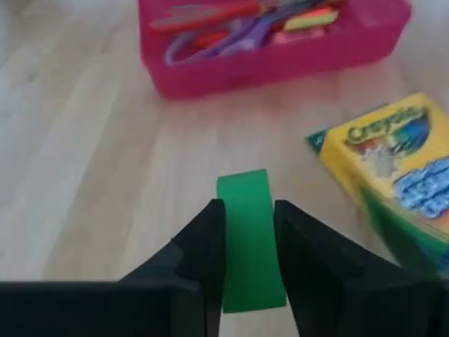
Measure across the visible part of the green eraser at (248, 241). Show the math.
True span ≈ 4.6 cm
Edges: (241, 173), (255, 310)
Span in pixels = √((255 - 241)² + (310 - 173)²) = 138 px
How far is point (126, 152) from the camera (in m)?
0.244
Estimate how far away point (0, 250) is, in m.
0.208
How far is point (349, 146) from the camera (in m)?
0.192
